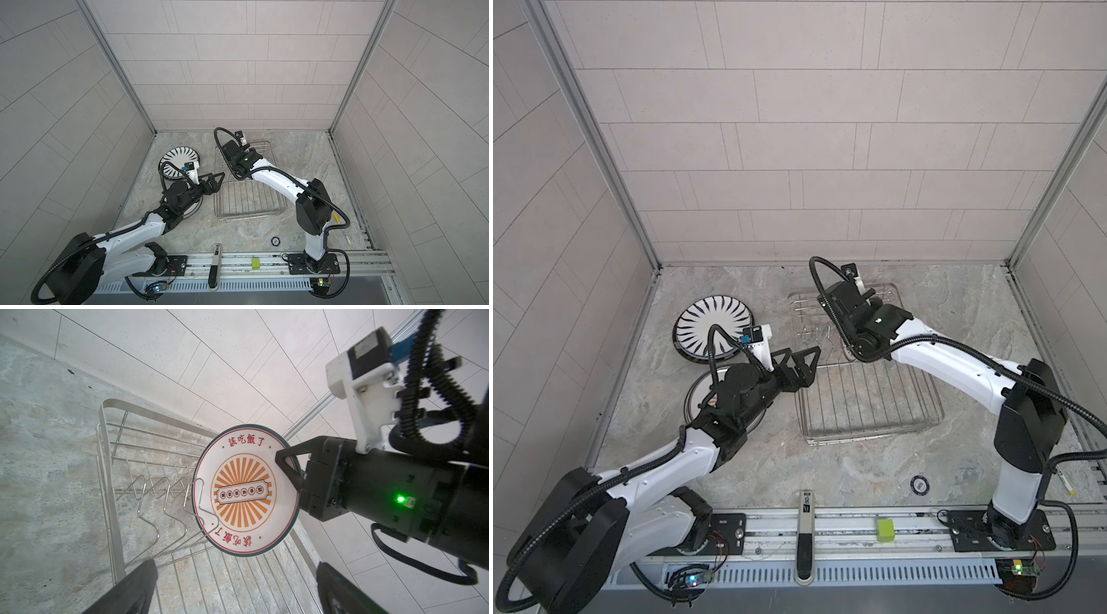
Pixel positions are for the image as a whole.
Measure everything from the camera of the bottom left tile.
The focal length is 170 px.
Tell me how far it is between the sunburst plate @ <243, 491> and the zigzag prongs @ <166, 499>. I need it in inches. Around 5.3 in.
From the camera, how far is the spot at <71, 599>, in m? Maybe 0.168 m.
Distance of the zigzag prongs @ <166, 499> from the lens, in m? Somewhere near 0.296 m.
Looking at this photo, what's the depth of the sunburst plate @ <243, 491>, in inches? Looks like 11.2 in.
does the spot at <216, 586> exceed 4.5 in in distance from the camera Yes.
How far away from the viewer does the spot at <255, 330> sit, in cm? The spot at <255, 330> sits about 45.3 cm away.
